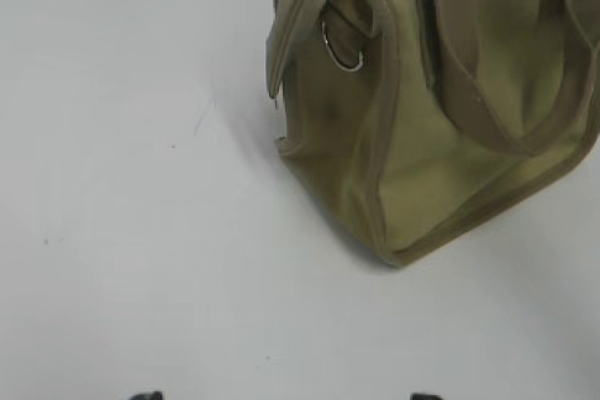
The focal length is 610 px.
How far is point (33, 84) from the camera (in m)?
0.525
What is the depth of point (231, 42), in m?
0.565
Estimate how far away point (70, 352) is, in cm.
37.9
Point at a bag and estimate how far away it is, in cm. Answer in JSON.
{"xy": [440, 136], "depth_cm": 36.4}
